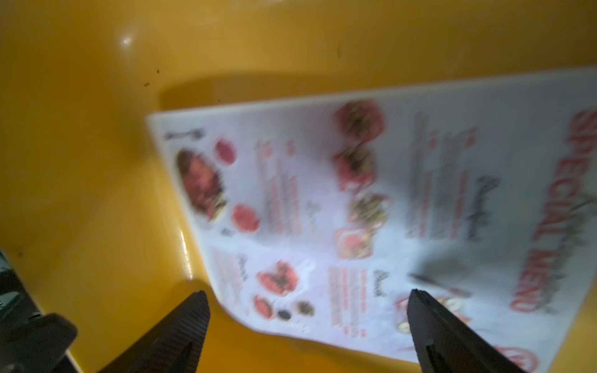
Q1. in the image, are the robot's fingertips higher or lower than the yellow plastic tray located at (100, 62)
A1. lower

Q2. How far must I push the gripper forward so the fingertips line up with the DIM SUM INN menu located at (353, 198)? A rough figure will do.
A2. about 3 centimetres

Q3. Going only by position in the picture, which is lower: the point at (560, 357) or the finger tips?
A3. the point at (560, 357)

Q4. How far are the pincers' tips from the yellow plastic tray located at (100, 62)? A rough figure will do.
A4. about 16 centimetres

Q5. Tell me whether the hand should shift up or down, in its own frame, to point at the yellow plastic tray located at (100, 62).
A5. up

